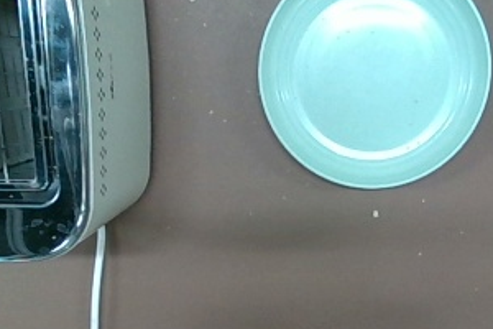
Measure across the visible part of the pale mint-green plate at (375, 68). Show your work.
Real span ~ 19.9 cm
Opposite edges: (258, 69), (490, 69)
Apparent span = 490 - 258 = 232 px
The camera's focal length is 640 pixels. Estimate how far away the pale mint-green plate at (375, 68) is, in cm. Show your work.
Distance = focal length * real span / apparent span = 640 * 19.9 / 232 = 54.9 cm
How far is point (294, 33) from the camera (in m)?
0.55
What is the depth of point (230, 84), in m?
0.57
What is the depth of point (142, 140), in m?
0.54
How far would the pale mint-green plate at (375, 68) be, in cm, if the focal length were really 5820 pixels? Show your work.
Distance = focal length * real span / apparent span = 5820 * 19.9 / 232 = 499.2 cm
